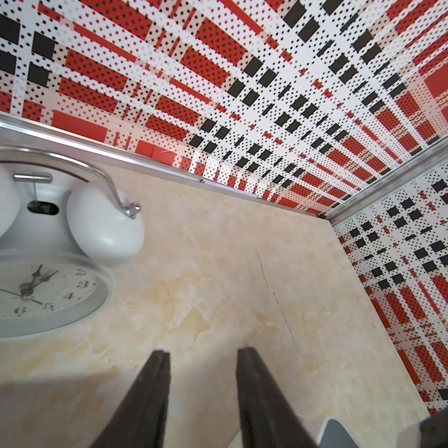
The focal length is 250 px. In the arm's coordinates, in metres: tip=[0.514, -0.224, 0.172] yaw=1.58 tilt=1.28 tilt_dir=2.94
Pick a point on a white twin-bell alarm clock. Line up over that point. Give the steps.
White twin-bell alarm clock: at (9, 237)
Going straight down, the gripper lands at: (82, 416)
Error right in the picture ≈ -0.082 m
Error up in the picture ≈ 0.048 m
Picture right, in the arm's axes = (cos(yaw), sin(yaw)) = (cos(1.58), sin(1.58)) = (-0.009, 1.000)
Picture up, in the arm's axes = (-sin(yaw), cos(yaw)) = (-1.000, -0.009)
Move = error right * picture right + error up * picture up = -0.082 * (-0.009, 1.000) + 0.048 * (-1.000, -0.009) = (-0.047, -0.082) m
Goal = tip + move = (0.514, -0.224) + (-0.047, -0.082) = (0.467, -0.306) m
Length of the move = sqrt((-0.047)^2 + (-0.082)^2) = 0.095 m
Lined up before moving (within 0.02 m)? 0.095 >= 0.02, so no
